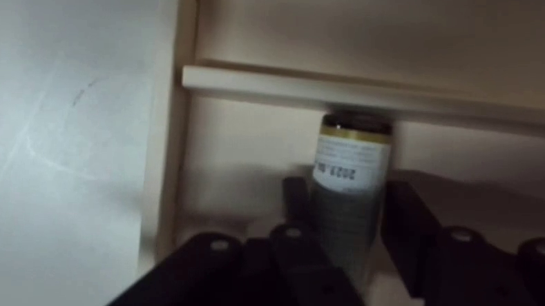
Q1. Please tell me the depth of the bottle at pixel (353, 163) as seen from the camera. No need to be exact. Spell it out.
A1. One hundred fifty-eight millimetres

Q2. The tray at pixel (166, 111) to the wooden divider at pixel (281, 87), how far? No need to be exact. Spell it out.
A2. Thirty-six millimetres

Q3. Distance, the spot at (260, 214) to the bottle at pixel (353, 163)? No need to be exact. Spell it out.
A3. Forty-four millimetres

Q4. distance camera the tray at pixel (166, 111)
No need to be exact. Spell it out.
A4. One hundred fifty-five millimetres

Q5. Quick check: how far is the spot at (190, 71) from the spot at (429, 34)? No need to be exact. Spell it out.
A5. Eighty-five millimetres

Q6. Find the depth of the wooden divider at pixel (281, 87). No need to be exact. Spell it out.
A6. One hundred fifty-eight millimetres

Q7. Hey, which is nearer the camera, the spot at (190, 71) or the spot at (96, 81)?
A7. The spot at (190, 71)

